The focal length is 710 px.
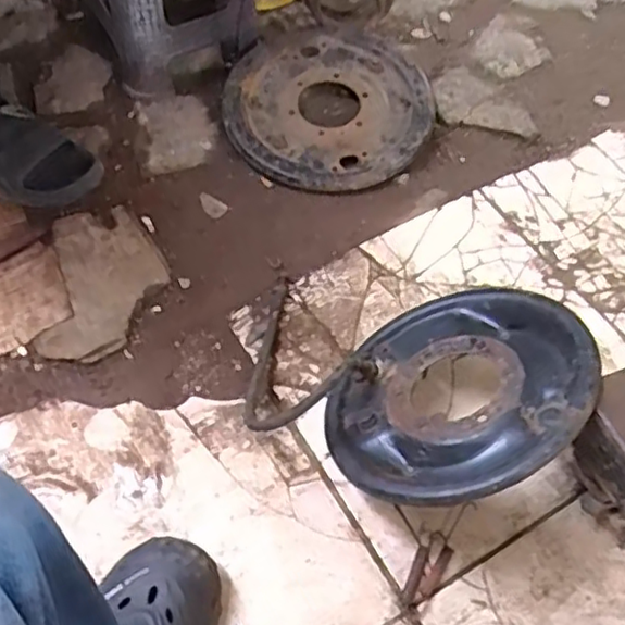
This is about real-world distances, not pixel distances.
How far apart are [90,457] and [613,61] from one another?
963mm

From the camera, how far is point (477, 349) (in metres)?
0.738

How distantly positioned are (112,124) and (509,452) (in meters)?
0.740

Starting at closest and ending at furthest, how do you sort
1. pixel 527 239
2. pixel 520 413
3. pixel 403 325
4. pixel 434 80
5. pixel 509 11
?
pixel 520 413
pixel 403 325
pixel 527 239
pixel 434 80
pixel 509 11

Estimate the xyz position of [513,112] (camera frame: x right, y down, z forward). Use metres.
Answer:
(0.293, -0.292, 1.034)

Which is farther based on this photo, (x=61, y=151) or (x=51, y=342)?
(x=61, y=151)

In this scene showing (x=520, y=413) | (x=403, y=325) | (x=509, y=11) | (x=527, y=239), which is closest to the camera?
(x=520, y=413)

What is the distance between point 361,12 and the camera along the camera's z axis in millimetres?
1220

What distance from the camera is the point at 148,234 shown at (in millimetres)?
937

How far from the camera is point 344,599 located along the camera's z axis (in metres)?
0.686

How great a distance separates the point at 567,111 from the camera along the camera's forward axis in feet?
3.433

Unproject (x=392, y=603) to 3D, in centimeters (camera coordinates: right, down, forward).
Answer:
(7.7, 28.0, 68.3)

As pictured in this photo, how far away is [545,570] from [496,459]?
16.7 centimetres

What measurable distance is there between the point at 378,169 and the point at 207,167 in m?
0.241

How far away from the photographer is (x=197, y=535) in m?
0.720

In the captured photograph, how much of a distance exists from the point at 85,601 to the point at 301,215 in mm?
620

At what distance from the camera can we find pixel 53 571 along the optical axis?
0.411 meters

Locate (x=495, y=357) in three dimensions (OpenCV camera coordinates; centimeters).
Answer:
(18.4, 4.5, 71.4)

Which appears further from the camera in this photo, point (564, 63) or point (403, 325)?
point (564, 63)

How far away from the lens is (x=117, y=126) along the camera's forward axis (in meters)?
1.035

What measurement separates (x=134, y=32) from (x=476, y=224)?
21.08 inches

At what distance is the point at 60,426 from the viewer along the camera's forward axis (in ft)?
2.570

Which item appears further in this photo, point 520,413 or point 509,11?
point 509,11
